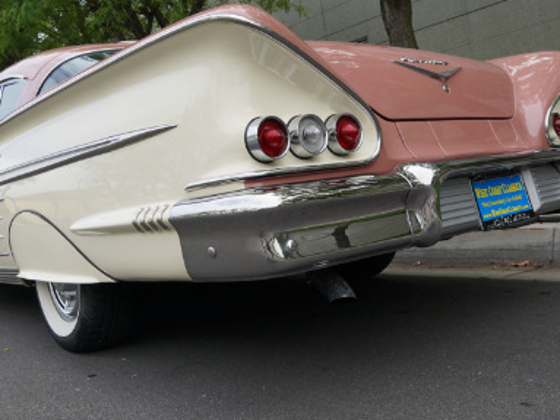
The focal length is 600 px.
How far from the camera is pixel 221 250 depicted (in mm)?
1994

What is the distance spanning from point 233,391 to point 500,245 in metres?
2.55

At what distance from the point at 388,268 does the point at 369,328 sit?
176 cm

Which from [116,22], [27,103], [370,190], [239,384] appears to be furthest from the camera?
[116,22]

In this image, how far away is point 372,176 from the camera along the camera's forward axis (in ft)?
7.10

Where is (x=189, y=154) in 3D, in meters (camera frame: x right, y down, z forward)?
(-0.32, -0.19, 2.09)

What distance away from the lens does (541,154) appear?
2777 mm

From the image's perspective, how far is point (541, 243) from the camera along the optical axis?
410cm

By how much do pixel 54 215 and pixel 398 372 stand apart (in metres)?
1.65

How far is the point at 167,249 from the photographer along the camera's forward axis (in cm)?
218

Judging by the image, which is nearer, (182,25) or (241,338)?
(182,25)

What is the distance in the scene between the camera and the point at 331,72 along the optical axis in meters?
2.19

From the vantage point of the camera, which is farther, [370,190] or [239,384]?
[239,384]

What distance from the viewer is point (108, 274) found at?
2.53 metres

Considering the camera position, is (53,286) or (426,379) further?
(53,286)

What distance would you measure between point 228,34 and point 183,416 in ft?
4.58

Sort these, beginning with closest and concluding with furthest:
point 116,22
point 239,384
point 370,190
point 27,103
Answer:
point 370,190 → point 239,384 → point 27,103 → point 116,22

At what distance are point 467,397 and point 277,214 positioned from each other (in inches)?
37.3

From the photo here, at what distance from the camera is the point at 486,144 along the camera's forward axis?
9.05 ft

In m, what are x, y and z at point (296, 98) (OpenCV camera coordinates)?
(0.06, -0.39, 2.11)

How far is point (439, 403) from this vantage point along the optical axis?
6.99 ft

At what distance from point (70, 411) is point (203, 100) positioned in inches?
53.8

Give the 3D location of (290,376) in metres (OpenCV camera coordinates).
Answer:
(0.04, 0.68, 2.51)
